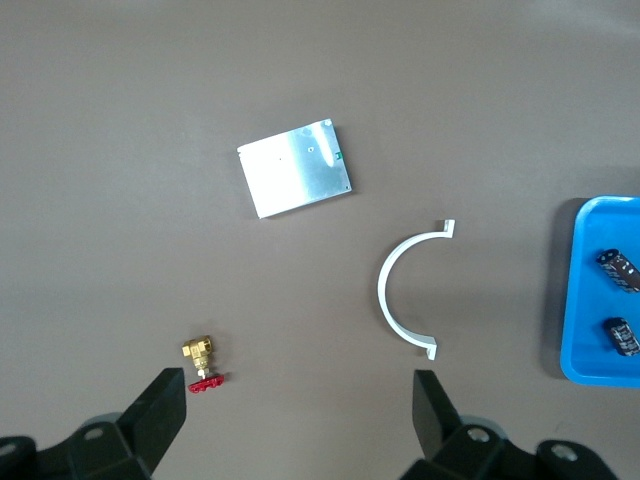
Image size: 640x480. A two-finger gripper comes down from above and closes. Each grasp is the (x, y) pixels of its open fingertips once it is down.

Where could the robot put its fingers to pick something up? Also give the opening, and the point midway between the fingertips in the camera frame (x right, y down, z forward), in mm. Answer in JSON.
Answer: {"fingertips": [[192, 365], [219, 356]], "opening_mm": 42, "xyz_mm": [-174, 173, 574]}

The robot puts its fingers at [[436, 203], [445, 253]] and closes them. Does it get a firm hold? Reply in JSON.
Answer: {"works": false, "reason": "off_balance"}

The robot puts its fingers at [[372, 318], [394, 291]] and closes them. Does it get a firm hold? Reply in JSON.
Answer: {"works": true}

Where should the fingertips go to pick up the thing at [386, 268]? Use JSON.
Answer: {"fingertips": [[370, 281], [390, 283]]}

